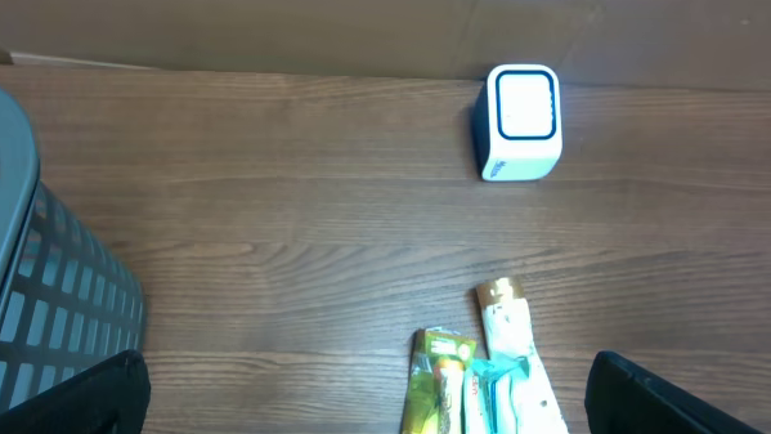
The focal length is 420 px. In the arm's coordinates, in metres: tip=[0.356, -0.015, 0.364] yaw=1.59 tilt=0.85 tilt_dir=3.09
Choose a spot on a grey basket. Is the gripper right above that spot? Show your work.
Grey basket: pixel (45, 300)
Spot straight below the gripper: (332, 394)
Gap right in the picture ≈ -0.183 m
Gap up in the picture ≈ 0.051 m
Picture right, in the arm's axes = (cos(yaw), sin(yaw)) = (cos(1.59), sin(1.59)) = (-0.019, 1.000)
Picture up, in the arm's axes = (-sin(yaw), cos(yaw)) = (-1.000, -0.019)
Move = gap right · picture right + gap up · picture up = -0.183 · (-0.019, 1.000) + 0.051 · (-1.000, -0.019) = (-0.048, -0.184) m
Goal = tip + move = (0.356, -0.015) + (-0.048, -0.184) = (0.308, -0.199) m
Distance to move = √((-0.048)² + (-0.184)²) = 0.190 m
Lined up (within 0.02 m)? 0.190 ≥ 0.02, so no
